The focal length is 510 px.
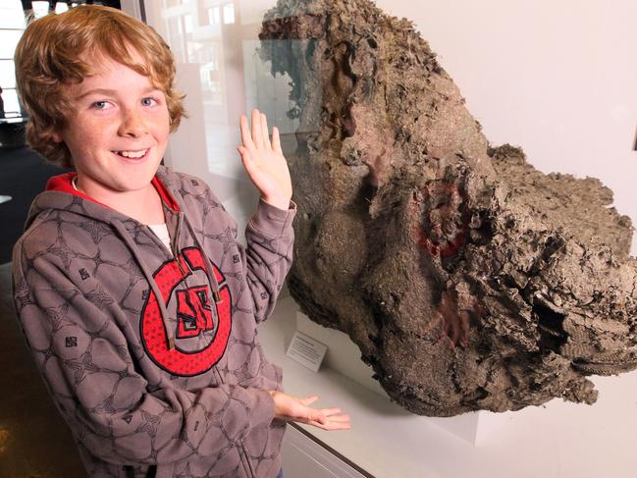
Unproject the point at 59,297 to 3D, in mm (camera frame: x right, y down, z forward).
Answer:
(-350, 80, 691)

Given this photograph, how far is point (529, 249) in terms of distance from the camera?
87cm

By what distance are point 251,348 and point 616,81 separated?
1008 millimetres

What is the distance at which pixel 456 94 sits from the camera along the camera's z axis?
1261mm

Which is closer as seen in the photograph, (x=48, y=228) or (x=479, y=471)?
(x=48, y=228)

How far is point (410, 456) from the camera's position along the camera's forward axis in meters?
1.29

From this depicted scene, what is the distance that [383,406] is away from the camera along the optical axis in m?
1.44

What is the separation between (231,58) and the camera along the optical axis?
1.63 meters

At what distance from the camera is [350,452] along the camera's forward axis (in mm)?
1319

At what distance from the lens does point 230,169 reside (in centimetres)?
173

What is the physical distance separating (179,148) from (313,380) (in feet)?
3.01

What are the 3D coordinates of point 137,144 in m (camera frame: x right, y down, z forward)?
(-0.26, -0.14, 0.75)

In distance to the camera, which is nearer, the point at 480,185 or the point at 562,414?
the point at 480,185

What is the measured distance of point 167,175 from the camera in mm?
888

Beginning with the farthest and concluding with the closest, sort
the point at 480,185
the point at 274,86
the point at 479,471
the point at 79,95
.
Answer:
the point at 274,86 → the point at 479,471 → the point at 480,185 → the point at 79,95

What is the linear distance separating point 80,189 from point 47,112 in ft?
0.40

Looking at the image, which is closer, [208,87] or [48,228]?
[48,228]

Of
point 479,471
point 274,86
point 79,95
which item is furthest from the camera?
point 274,86

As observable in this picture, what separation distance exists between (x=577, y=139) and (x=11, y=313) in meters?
2.20

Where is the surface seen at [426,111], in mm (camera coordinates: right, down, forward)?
(259, -306, 1227)

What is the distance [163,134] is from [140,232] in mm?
156

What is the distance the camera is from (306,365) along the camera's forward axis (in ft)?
5.35

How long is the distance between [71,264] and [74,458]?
4.55 ft
